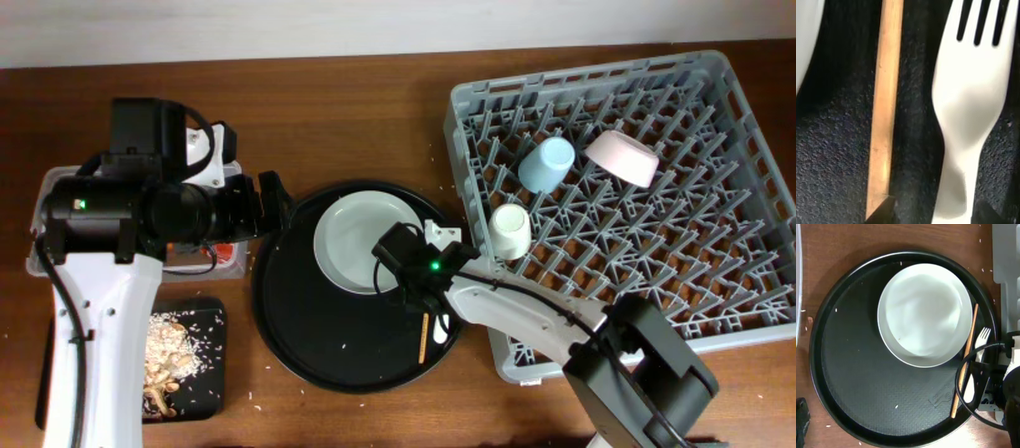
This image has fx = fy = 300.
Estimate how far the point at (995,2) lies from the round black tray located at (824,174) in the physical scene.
0.086 metres
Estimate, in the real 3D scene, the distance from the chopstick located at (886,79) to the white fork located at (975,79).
0.031 metres
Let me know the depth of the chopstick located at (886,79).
0.102 metres
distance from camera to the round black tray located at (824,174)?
0.114 metres
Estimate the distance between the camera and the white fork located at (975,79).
0.100 metres
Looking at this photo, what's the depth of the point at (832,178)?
0.115 metres
